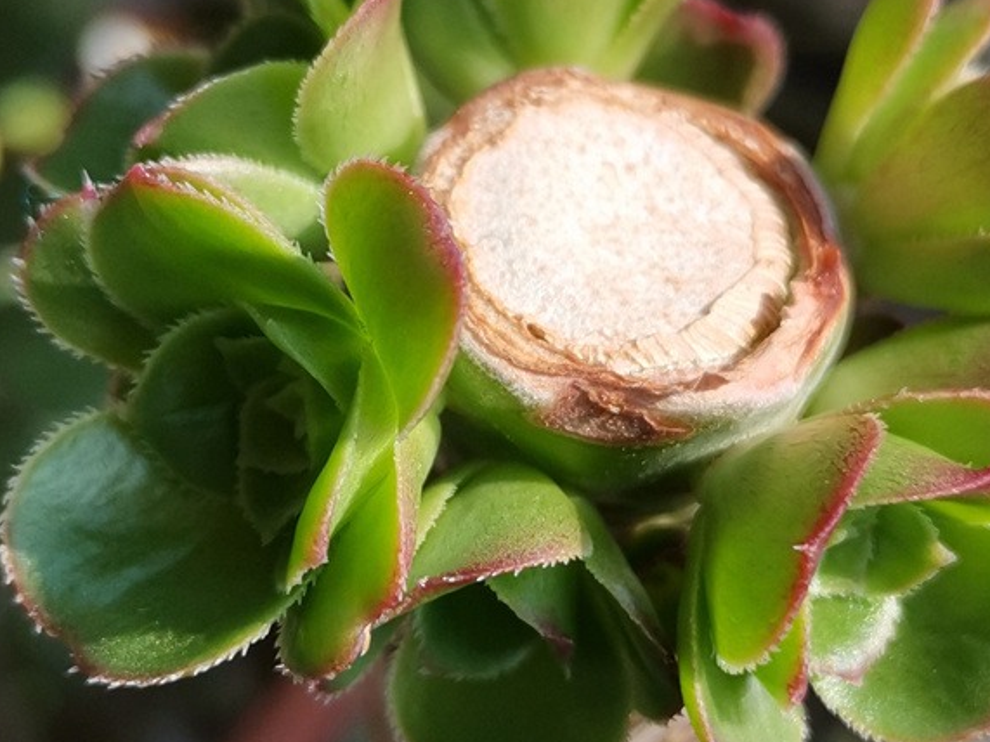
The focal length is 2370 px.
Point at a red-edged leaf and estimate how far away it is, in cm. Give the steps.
Position in the image: (130, 557)
Edge pixels: (19, 470), (241, 647)
Size in pixels = √((241 − 19)² + (647 − 470)²) = 284 px
Physical size ≈ 1.4 cm
Depth = focal length × physical size ÷ size in pixels = 2370 × 1.4 ÷ 284 = 11.7 cm
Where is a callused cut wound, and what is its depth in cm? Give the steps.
Position in the image: (633, 250)
Edge pixels: (425, 153), (831, 344)
Size in pixels = √((831 − 425)² + (344 − 153)²) = 449 px
Physical size ≈ 2.2 cm
Depth = focal length × physical size ÷ size in pixels = 2370 × 2.2 ÷ 449 = 11.6 cm
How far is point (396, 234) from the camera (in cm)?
10.1
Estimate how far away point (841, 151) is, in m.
0.12
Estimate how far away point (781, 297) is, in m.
0.11
